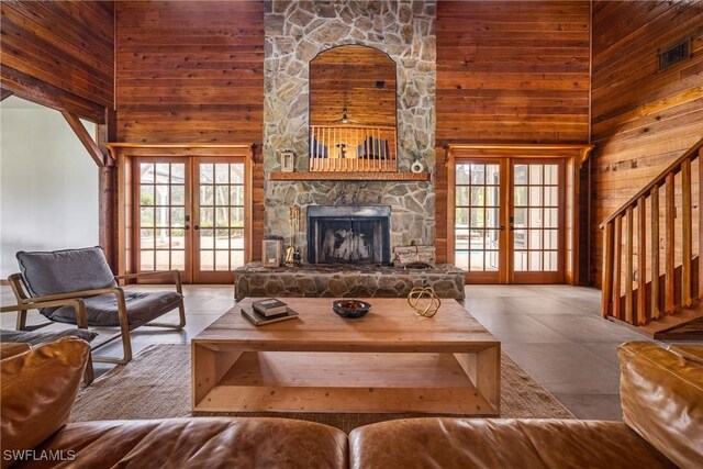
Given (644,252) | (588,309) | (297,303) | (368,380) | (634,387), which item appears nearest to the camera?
(634,387)

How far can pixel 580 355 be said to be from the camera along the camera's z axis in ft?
8.71

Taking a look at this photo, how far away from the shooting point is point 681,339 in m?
2.96

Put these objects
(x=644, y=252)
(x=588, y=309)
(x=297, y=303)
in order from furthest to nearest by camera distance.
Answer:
(x=588, y=309)
(x=644, y=252)
(x=297, y=303)

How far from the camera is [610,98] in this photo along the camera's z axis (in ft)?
16.4

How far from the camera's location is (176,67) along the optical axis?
17.5 feet

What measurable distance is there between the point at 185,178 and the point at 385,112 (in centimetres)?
335

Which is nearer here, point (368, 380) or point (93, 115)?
point (368, 380)

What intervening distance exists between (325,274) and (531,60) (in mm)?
4642

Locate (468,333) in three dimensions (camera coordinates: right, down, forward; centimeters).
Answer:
(64, 54, 186)

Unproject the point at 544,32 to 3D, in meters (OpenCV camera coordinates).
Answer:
(3.04, -3.18, 5.35)

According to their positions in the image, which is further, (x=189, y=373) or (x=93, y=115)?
(x=93, y=115)

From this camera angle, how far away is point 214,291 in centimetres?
494

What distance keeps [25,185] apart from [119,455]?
6479 millimetres

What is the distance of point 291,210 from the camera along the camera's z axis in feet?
16.3

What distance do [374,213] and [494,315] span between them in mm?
2139

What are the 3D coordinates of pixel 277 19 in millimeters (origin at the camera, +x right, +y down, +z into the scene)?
(-1076, -3125, 4930)

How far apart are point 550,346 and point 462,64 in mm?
4408

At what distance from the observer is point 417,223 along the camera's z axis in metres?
5.03

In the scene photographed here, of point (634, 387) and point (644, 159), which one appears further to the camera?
point (644, 159)

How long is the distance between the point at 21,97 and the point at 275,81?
9.81 ft

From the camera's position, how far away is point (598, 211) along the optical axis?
208 inches

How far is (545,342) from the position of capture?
9.68ft
